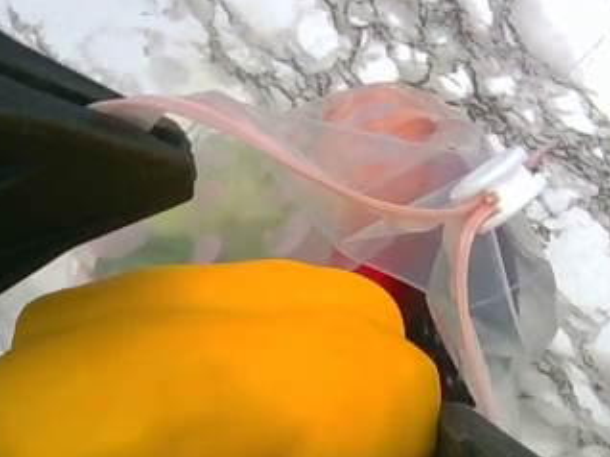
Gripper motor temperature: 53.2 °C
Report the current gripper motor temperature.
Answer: The gripper motor temperature is 53.2 °C.
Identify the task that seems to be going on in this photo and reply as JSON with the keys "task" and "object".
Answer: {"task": "moving a pepper into or out of a drawstring bag", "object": "yellow pepper"}
Guess how far the yellow pepper at pixel (213, 454) is from the lens. Use centimetres. Return JSON.
Answer: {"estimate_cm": 10.8}
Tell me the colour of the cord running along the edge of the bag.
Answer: The cord is pale pink.
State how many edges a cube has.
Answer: A cube has 12 edges.
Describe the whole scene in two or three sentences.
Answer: A large yellow-orange pepper fills the lower left of the view, close to dark gripper fingers. Behind it is a translucent drawstring bag with colourful items showing through it. Everything sits over a white surface with dark grey marble-like veining.
